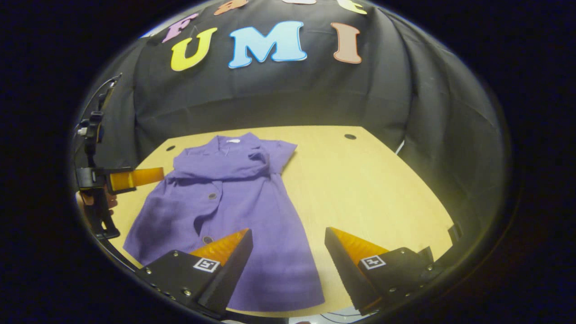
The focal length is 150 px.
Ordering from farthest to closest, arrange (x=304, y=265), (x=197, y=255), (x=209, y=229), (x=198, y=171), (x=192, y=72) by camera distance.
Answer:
(x=192, y=72)
(x=198, y=171)
(x=209, y=229)
(x=304, y=265)
(x=197, y=255)

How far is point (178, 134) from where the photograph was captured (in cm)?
67.6

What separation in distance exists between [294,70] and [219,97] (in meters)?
0.379

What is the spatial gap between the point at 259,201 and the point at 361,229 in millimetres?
223

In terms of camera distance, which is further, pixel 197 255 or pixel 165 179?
pixel 165 179

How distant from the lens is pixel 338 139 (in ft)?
1.810

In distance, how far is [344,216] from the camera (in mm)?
262

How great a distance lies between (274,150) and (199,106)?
527 millimetres

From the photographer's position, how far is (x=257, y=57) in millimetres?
474

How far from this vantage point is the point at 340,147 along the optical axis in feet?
1.635

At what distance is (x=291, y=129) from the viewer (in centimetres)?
65.2

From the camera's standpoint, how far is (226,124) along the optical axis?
2.192ft

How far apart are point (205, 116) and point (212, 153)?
311 millimetres

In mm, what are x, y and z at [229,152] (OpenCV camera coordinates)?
(-212, -39, 494)

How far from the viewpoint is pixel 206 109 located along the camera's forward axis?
612 millimetres

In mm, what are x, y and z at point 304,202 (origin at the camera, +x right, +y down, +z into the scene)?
(36, 99, 298)

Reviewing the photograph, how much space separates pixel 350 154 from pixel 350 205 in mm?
234

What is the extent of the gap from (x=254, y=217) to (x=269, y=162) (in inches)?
6.68

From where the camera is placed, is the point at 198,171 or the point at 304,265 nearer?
the point at 304,265

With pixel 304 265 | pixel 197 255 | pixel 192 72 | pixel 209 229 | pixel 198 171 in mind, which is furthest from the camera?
pixel 192 72

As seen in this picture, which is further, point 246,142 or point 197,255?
point 246,142

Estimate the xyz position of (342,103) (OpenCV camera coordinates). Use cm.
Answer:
(26.3, -32.5, 62.1)

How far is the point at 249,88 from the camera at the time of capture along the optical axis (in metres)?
0.568
